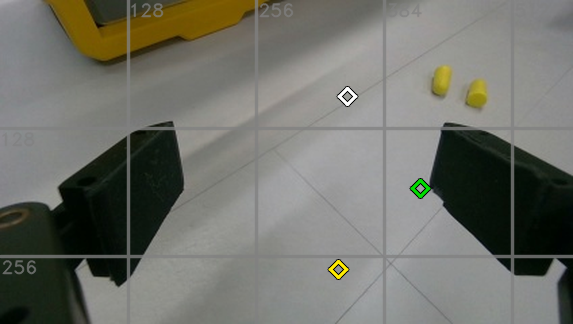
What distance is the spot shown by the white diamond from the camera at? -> 217mm
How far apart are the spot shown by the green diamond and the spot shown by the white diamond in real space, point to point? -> 85mm
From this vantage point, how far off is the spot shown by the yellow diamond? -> 142mm
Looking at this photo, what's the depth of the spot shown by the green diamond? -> 173mm
